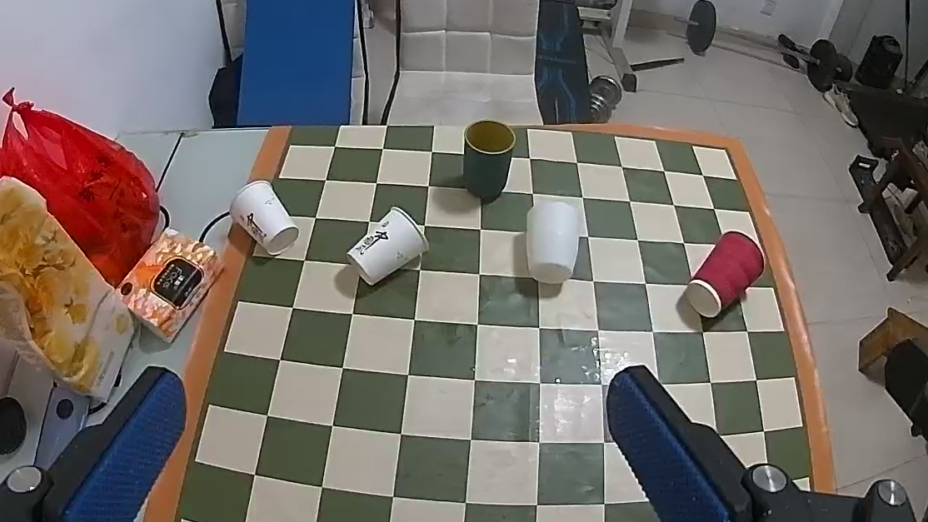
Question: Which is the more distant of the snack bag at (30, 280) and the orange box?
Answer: The orange box sits farther back.

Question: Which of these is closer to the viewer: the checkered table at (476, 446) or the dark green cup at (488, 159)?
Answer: The checkered table is closest.

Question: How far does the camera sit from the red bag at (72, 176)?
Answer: I'd estimate 58 centimetres.

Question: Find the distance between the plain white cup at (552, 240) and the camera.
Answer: It's 62 centimetres away.

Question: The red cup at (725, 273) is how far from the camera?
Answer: Somewhere near 57 centimetres.

